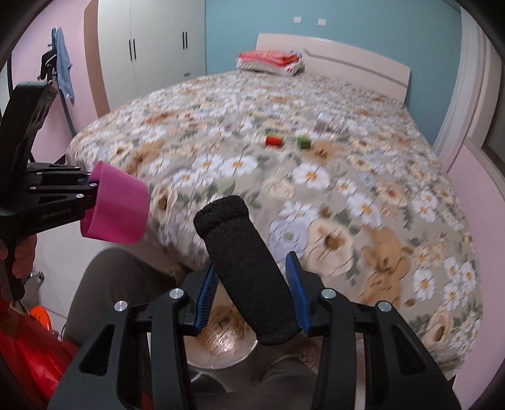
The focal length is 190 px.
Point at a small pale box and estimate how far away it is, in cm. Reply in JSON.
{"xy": [323, 121], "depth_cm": 57.7}
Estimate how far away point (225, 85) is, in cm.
102.8
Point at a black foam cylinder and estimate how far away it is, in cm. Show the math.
Pixel: (246, 275)
Edge pixels: (223, 285), (273, 259)
Size in the image = sqrt((273 - 223)^2 + (285 - 259)^2) = 56 px
True size ≈ 3.0 cm
Depth = focal length * true size / size in the image = 190 * 3.0 / 56 = 10.2 cm
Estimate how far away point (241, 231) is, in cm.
10.4
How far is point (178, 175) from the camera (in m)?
0.383
